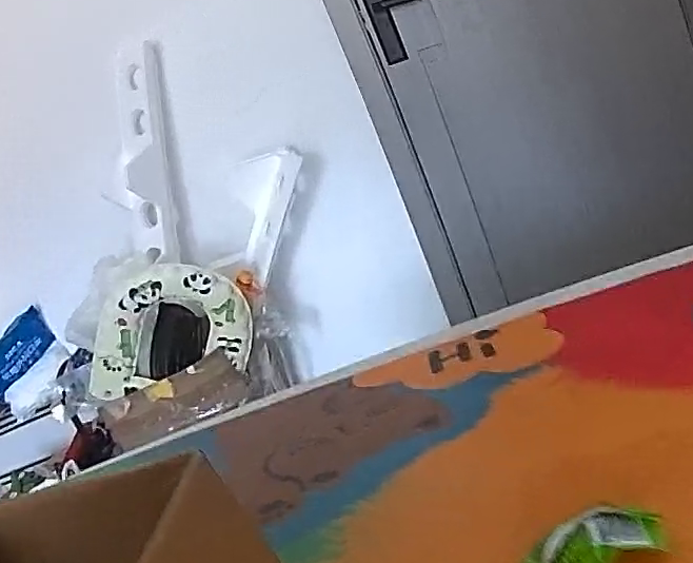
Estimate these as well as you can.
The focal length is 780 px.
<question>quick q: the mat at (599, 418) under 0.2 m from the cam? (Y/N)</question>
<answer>N</answer>
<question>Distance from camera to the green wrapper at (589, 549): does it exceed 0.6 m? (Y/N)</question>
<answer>N</answer>
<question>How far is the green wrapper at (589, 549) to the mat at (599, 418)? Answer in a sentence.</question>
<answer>The Euclidean distance from the green wrapper at (589, 549) to the mat at (599, 418) measures 0.14 m.</answer>
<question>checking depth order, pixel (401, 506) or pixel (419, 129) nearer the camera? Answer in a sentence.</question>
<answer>Out of pixel (401, 506) and pixel (419, 129), closest to the camera is pixel (401, 506).</answer>
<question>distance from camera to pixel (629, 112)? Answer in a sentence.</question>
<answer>The picture puts pixel (629, 112) at a depth of 1.90 m.</answer>
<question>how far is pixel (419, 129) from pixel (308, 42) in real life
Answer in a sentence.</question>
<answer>The direct distance between pixel (308, 42) and pixel (419, 129) works out to 0.35 m.</answer>
